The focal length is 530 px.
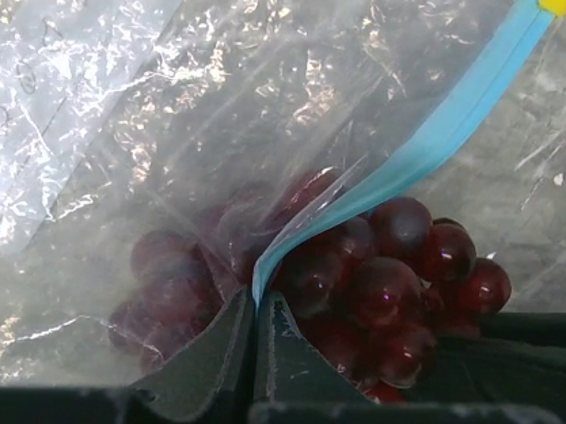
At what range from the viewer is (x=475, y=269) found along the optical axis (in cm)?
16.9

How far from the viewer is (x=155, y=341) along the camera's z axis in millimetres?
203

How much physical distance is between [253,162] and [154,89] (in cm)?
4.3

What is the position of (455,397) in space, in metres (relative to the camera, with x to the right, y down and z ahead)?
(0.052, 0.056, 0.158)

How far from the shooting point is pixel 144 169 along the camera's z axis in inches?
7.49

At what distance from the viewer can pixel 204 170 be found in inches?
7.70

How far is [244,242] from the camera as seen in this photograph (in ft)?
0.664

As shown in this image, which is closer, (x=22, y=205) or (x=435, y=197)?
(x=22, y=205)

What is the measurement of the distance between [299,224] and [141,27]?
8.7 cm

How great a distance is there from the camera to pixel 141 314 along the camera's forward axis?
0.200 metres

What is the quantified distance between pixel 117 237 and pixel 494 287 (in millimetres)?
131

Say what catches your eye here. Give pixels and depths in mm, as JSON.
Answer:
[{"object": "bag", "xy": [41, 84], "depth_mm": 176}]

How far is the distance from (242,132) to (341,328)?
0.082 m

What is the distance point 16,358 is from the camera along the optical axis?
0.196m

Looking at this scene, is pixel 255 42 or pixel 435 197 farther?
pixel 435 197

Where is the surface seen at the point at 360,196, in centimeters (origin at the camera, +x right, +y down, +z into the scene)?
(2.3, -0.4, 15.7)

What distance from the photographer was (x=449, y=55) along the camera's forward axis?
8.13 inches

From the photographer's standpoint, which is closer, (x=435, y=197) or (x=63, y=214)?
(x=63, y=214)
